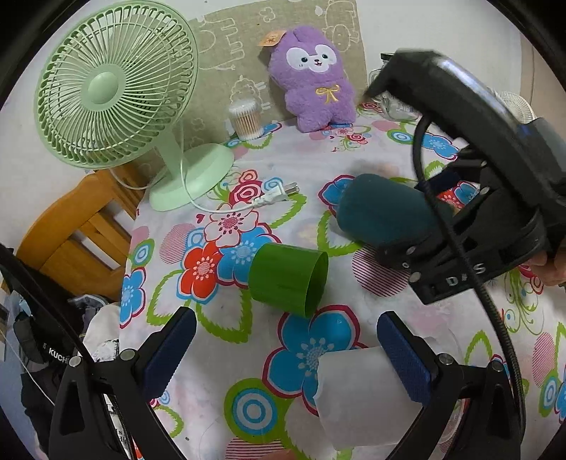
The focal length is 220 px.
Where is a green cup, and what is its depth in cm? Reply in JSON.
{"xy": [288, 280], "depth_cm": 14.4}
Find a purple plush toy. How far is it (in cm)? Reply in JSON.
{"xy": [315, 81], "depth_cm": 28.7}
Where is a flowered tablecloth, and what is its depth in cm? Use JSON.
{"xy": [311, 156], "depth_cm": 30.6}
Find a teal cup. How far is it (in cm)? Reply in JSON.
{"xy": [379, 212], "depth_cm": 16.1}
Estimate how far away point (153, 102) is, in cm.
16.6
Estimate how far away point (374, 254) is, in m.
0.192
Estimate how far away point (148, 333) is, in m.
0.190
